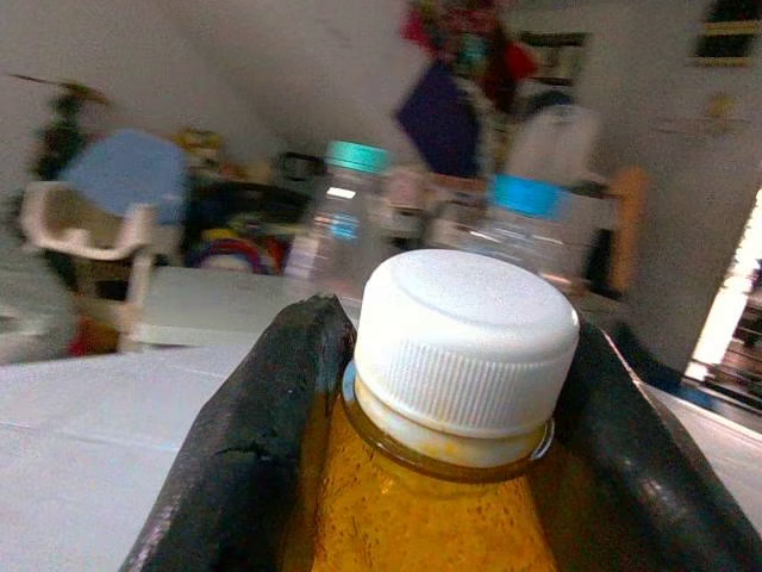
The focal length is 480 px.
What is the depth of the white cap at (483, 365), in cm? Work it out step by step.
Actual size ~ 2.8 cm
Endpoints: (359, 324), (560, 391)
Size in the image = sqrt((560 - 359)**2 + (391 - 324)**2) = 212 px
Distance = focal length * actual size / size in the image = 480 * 2.8 / 212 = 6.3 cm
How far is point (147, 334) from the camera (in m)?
0.976
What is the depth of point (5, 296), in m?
0.947
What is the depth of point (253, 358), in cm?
6.9
